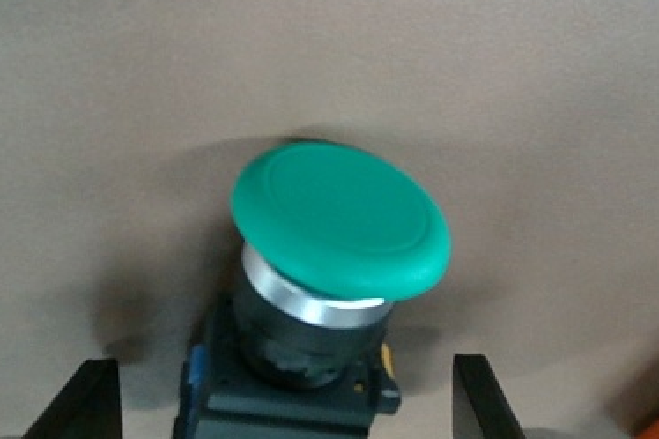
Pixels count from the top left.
1. How far from the tips of my gripper is the green-capped button at (x=323, y=302)? Measure in cm. No need to be exact.
6
